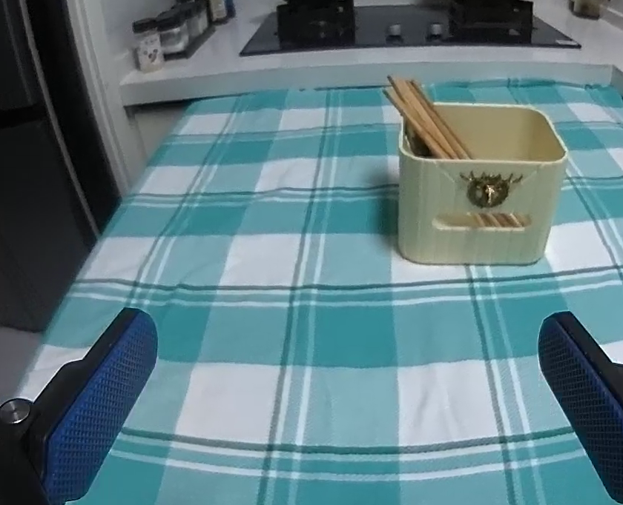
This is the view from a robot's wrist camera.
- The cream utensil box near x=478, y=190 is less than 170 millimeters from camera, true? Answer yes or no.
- No
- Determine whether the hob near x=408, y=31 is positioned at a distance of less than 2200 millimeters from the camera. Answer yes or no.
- Yes
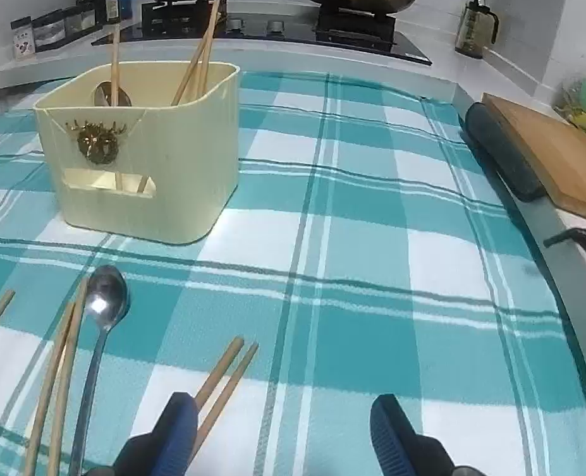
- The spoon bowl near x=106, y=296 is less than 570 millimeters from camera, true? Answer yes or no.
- Yes
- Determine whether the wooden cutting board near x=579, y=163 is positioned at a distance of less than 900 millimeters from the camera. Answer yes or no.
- Yes
